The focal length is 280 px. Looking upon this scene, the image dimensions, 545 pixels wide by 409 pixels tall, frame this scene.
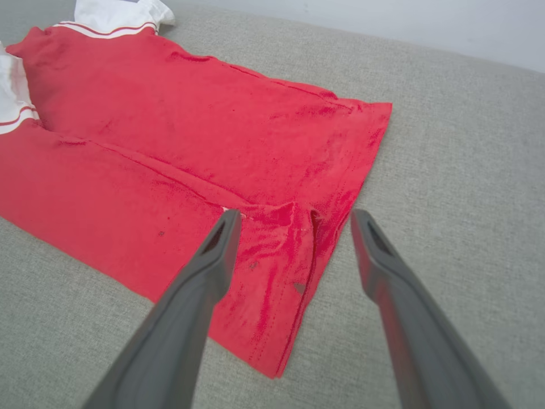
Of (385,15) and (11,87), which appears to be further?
(385,15)

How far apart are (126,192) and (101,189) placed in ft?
0.07

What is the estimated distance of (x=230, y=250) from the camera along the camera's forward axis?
0.09m

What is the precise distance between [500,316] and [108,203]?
301 mm

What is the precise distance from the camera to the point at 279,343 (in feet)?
0.57

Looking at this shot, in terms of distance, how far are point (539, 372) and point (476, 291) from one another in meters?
0.06

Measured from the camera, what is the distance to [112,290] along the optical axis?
8.02 inches

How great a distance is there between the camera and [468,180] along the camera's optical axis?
0.22 meters

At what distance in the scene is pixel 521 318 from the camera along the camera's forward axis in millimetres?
172

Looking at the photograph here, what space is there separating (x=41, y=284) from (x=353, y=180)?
0.818 feet

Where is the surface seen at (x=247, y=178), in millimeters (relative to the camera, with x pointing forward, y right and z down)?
(229, -21, -22)

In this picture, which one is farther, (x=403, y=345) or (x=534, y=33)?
(x=534, y=33)

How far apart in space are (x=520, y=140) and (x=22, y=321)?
0.44m

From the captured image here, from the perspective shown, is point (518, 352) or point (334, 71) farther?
point (334, 71)

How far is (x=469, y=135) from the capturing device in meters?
0.24

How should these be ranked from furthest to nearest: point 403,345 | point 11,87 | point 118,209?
point 11,87, point 118,209, point 403,345

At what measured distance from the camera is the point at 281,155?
0.24 m

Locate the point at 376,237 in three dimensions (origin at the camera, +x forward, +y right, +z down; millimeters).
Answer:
(87, 33, 10)

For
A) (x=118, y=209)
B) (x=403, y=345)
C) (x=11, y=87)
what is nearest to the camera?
(x=403, y=345)

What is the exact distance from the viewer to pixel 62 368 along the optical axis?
7.48 inches

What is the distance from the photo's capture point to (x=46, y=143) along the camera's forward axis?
10.41 inches

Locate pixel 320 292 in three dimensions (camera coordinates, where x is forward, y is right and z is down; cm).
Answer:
(18.9, 3.3, 6.0)

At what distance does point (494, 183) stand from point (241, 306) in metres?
0.23
